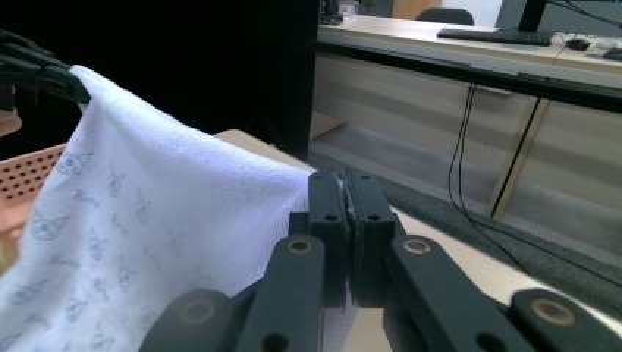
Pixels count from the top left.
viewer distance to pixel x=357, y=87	1.664 metres
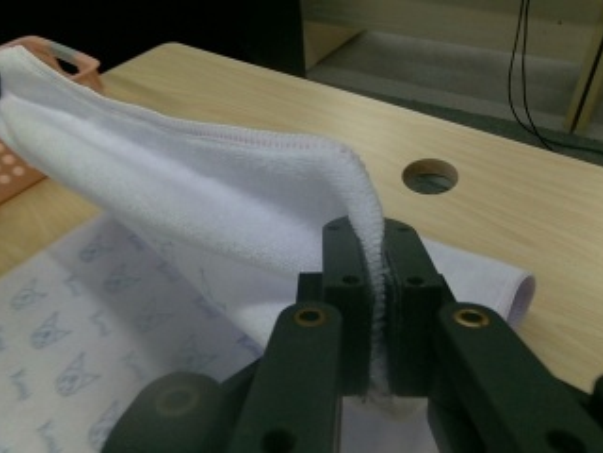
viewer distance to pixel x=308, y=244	0.142 metres
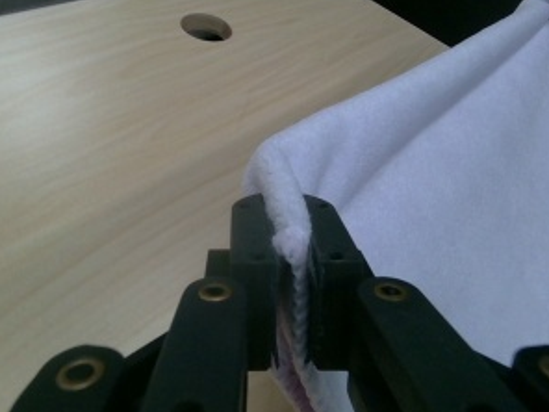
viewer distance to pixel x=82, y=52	0.308 metres
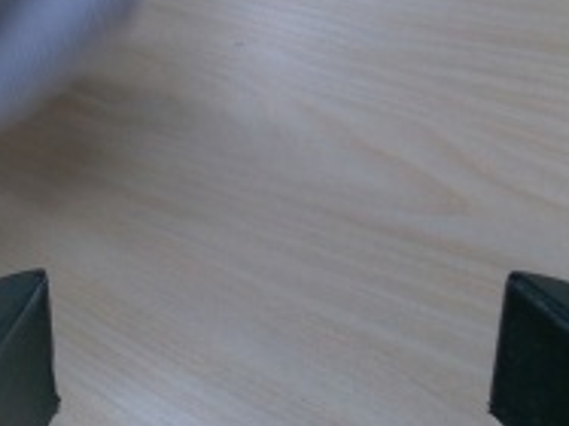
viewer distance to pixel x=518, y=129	0.215 metres
